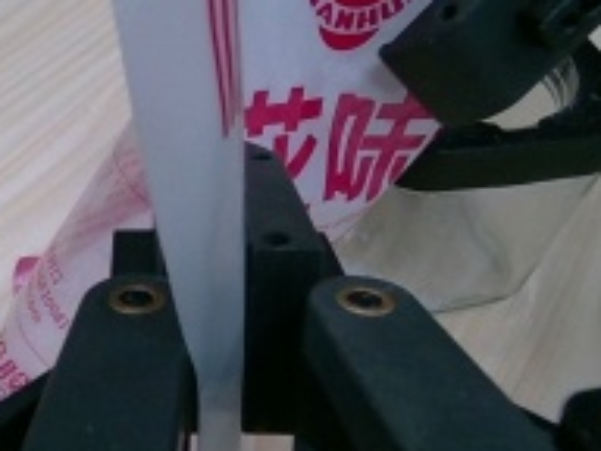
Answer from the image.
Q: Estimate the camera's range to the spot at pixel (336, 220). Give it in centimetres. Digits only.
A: 16.3
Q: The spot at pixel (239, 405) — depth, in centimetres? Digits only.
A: 8.5
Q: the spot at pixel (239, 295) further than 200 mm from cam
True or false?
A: false
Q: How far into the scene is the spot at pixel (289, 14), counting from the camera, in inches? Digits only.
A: 4.9
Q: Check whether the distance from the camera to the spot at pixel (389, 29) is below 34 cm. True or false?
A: true
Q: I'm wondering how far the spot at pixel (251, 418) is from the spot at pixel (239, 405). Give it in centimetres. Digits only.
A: 0.3
